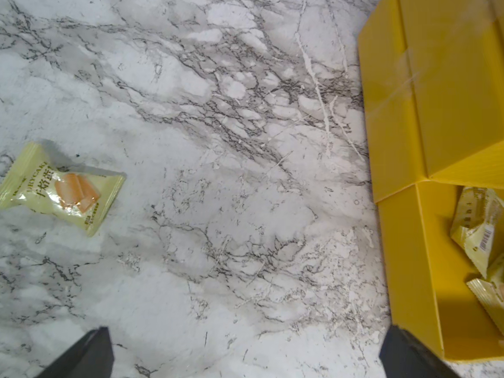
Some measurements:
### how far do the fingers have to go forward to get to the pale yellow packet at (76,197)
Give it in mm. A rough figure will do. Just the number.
137

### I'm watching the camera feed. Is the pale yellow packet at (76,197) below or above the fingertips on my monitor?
above

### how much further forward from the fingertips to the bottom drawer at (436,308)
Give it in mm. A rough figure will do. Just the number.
88

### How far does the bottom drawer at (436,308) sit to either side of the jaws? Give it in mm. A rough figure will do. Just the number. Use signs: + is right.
+143

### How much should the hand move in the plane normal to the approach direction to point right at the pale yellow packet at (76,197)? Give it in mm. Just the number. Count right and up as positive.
(-132, -28)

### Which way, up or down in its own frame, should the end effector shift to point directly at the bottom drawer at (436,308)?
down

